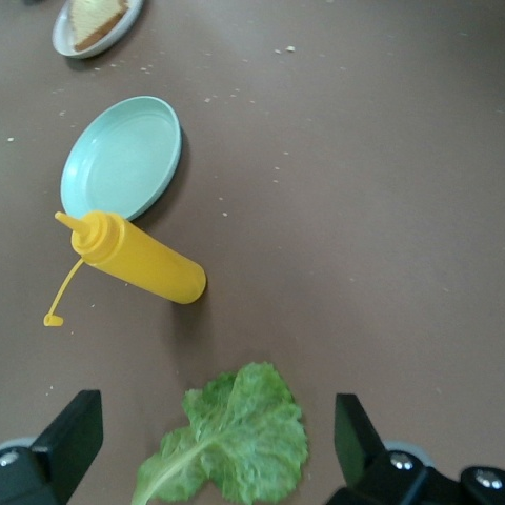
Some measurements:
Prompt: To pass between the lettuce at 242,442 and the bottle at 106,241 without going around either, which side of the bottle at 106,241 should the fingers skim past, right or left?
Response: right

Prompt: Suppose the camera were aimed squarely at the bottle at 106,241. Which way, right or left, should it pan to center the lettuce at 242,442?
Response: right

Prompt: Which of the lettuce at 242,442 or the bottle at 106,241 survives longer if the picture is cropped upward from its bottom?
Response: the bottle

